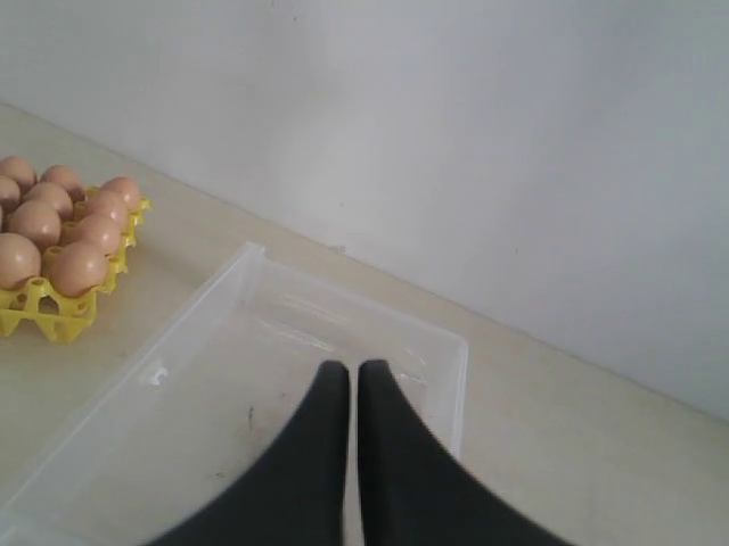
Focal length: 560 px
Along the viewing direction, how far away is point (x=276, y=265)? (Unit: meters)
0.564 m

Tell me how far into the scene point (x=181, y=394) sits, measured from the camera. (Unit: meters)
0.466 m

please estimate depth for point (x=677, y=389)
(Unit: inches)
25.8 in

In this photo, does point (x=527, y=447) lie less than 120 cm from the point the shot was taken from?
Yes

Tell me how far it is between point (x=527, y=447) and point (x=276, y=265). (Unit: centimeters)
29.8 cm

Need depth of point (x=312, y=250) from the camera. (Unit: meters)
0.745 m

